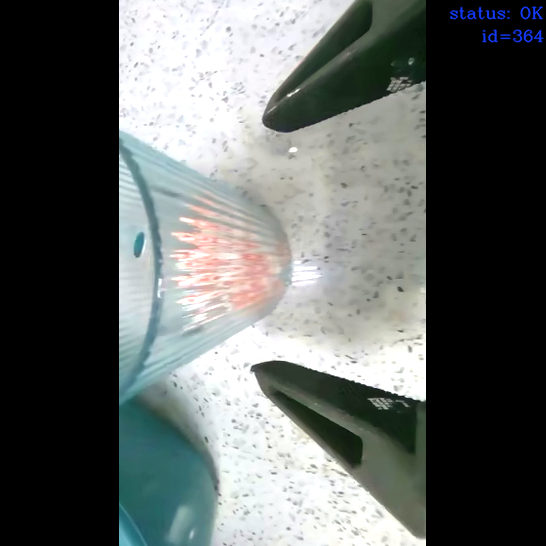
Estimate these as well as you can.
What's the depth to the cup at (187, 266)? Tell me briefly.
The cup at (187, 266) is at a depth of 0.084 m.
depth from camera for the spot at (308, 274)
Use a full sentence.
From the viewpoint of this photo, the spot at (308, 274) is 0.164 m away.
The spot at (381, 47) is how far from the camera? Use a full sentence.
The distance between the camera and the spot at (381, 47) comes out to 0.075 m.
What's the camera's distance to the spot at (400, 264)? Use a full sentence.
The distance from the camera to the spot at (400, 264) is 0.147 m.
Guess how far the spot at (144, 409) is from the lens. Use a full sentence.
The spot at (144, 409) appears at a camera distance of 0.194 m.
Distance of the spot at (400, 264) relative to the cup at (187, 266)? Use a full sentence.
From the cup at (187, 266) to the spot at (400, 264) it is 0.103 m.
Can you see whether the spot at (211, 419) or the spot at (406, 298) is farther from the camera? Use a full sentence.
Of the spot at (211, 419) and the spot at (406, 298), the more remote from the camera is the spot at (211, 419).
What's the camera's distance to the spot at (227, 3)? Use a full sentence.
The camera is separated from the spot at (227, 3) by 0.179 m.
